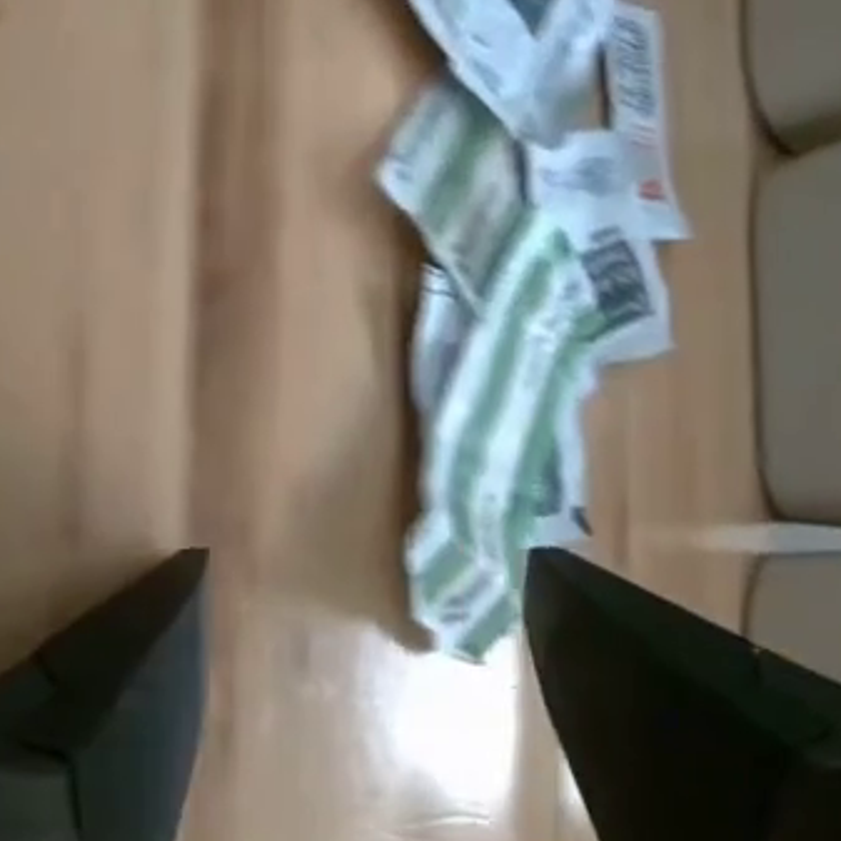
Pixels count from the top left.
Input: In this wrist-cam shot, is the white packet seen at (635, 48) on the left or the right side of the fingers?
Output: Right
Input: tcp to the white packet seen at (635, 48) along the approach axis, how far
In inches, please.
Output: About 5.3 inches
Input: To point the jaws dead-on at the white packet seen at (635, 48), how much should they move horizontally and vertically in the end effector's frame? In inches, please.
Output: Right by 3.0 inches, up by 3.1 inches
